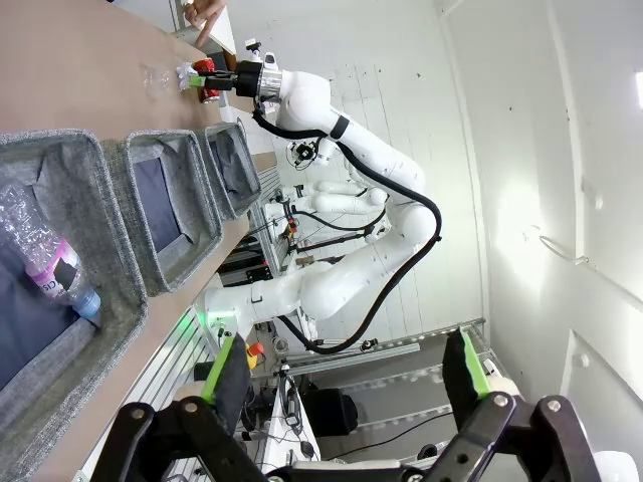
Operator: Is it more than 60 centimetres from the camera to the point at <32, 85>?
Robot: no
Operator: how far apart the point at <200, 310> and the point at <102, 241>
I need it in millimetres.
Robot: 651 millimetres
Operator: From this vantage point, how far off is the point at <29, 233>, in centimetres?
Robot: 25.0 centimetres
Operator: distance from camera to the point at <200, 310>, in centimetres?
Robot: 97.1 centimetres
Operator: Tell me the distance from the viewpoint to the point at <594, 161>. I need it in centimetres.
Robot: 172.6 centimetres
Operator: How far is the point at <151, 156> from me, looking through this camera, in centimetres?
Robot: 59.0 centimetres
